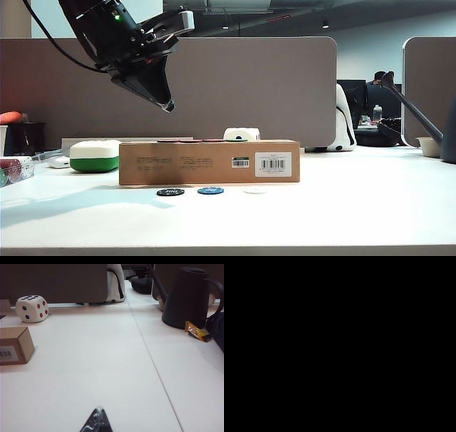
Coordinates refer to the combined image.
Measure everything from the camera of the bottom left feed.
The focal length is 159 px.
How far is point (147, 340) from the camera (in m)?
0.462
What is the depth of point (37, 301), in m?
0.562
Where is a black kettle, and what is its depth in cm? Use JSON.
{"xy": [187, 297], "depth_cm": 48.1}
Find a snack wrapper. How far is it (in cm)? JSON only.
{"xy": [196, 331], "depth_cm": 47.0}
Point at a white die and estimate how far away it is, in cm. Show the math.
Position in the image: (32, 308)
Endpoints: (31, 295), (33, 323)
Span in pixels = √((33 - 31)² + (323 - 295)²) = 28 px
Real span ≈ 10.2 cm
Depth = focal length × real span / span in pixels = 159 × 10.2 / 28 = 57.9 cm
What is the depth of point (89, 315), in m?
0.642
